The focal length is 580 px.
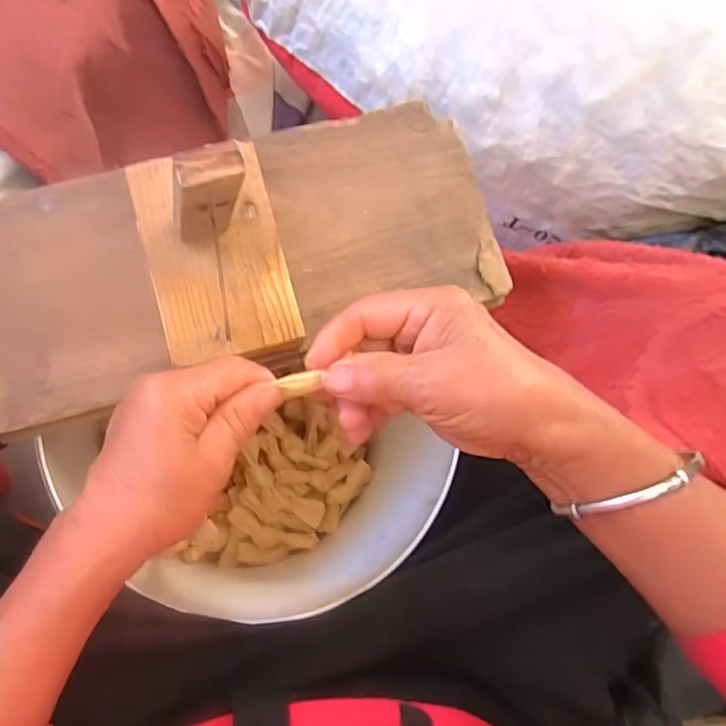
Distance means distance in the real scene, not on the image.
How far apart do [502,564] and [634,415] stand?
0.129m

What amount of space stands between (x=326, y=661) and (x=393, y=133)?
36.9cm

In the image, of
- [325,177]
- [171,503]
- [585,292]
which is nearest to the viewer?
[171,503]

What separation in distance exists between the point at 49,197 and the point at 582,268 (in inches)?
15.78

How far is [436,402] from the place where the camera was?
286 mm

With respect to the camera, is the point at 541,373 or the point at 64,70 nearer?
the point at 541,373

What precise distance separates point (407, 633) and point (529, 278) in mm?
305

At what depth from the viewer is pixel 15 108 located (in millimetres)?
526

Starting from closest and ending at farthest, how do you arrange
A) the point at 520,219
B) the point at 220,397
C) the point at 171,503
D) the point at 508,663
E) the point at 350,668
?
the point at 171,503, the point at 220,397, the point at 350,668, the point at 508,663, the point at 520,219

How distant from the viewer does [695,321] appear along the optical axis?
435mm

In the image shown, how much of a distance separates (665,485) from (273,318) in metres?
0.228

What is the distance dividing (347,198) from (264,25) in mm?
339

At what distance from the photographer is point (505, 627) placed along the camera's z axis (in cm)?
39.3

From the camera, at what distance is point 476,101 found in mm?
592

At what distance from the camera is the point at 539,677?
0.409 m

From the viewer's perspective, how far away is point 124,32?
60.6 cm

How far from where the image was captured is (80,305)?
0.367m

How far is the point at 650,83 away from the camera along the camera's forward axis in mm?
563

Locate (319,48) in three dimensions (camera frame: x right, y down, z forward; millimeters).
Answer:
(-55, -323, 635)

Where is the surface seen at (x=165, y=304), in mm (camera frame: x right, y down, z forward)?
(-131, -37, 364)

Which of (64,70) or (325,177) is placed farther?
(64,70)

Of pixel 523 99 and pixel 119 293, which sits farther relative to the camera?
pixel 523 99

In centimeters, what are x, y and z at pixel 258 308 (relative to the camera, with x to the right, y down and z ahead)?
(-7.2, -3.5, 38.1)
